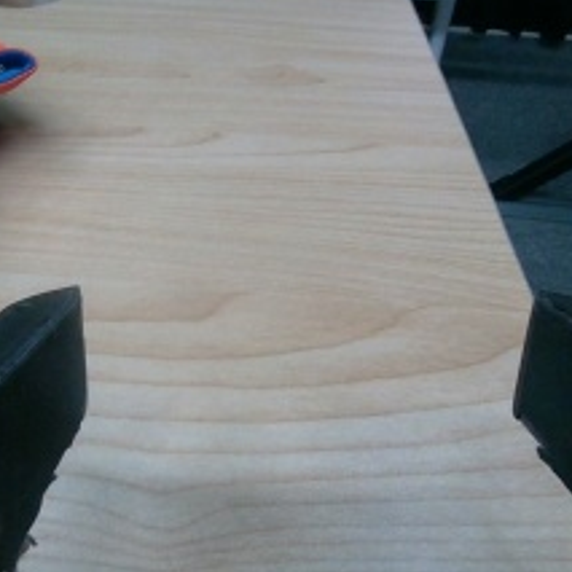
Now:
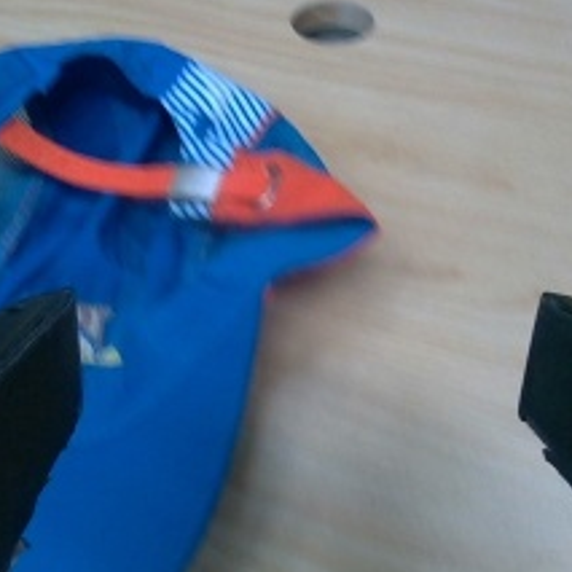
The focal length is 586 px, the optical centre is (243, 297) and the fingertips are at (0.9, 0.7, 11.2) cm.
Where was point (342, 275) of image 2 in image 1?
[28, 144]
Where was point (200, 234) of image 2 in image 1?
out of view
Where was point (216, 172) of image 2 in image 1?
out of view
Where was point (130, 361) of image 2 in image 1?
out of view
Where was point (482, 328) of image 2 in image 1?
[166, 160]
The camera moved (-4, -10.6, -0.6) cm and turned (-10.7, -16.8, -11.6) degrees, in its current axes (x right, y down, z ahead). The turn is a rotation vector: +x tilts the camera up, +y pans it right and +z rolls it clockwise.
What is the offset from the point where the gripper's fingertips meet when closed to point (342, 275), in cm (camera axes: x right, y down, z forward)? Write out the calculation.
In image 1: (28, 144)
Lens distortion: small
With the camera's turn undone = (28, 144) rotated by (10.7, 16.8, 11.6) degrees = (246, 7)
Shift in y = 7 - 275 = -268 px
Pixels from centre = 7 - 297 = -290 px
Depth = (focal length · move down - pixels from centre · move ahead) / shift = (586 · (-10.6) - (-290) · (-0.6)) / (-268) = (-6211.6 - 174) / (-268) = -6385.6 / (-268) = 23.8 cm
Right of the camera = (x - centre x) · depth / focal length = (342 - 243) · 23.8 / 586 = 4.0 cm
Down from the camera = (y - centre y) · depth / focal length = (275 - 297) · 23.8 / 586 = -0.9 cm
Offset = (right, down, depth) - fingertips = (4.0, -0.9, 23.8) - (0.9, 0.7, 11.2) = (3.1, -1.6, 12.6) cm
Is that point where the fingertips would close? no
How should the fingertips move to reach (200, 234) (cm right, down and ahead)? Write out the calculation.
In image 1: out of view, so can't triangulate
Depth ≈ 23.1 cm
Right of the camera = (x - centre x) · depth / focal length = (200 - 243) · 23.1 / 586 = -1.7 cm
Down from the camera = (y - centre y) · depth / focal length = (234 - 297) · 23.1 / 586 = -2.5 cm
Offset = (right, down, depth) - fingertips = (-1.7, -2.5, 23.1) - (0.9, 0.7, 11.2) = (-2.6, -3.2, 11.9) cm
Is that point where the fingertips would close? no
